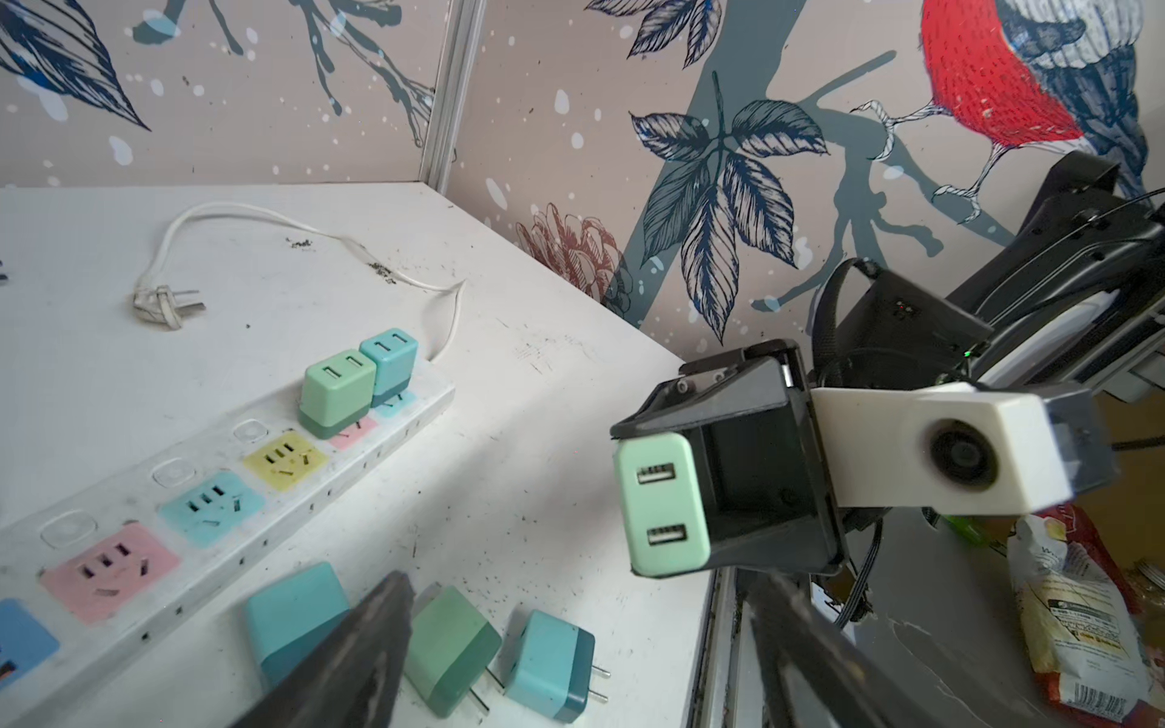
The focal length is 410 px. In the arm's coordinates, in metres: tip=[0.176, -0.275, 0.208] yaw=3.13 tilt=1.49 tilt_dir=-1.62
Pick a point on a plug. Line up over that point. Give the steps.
Plug: at (665, 524)
Spot straight below the gripper: below the picture
Error right in the picture ≈ 0.034 m
Error up in the picture ≈ 0.030 m
Picture right, in the arm's axes = (cos(yaw), sin(yaw)) = (cos(3.13), sin(3.13)) = (-1.000, 0.012)
Picture up, in the arm's axes = (-sin(yaw), cos(yaw)) = (-0.012, -1.000)
Move = error right × picture right + error up × picture up = 0.034 × (-1.000, 0.012) + 0.030 × (-0.012, -1.000) = (-0.034, -0.030) m
Goal = tip + move = (0.176, -0.275) + (-0.034, -0.030) = (0.142, -0.305) m
Length of the move = √((-0.034)² + (-0.030)²) = 0.045 m
Lined up before moving (within 0.02 m)? 0.045 ≥ 0.02, so no
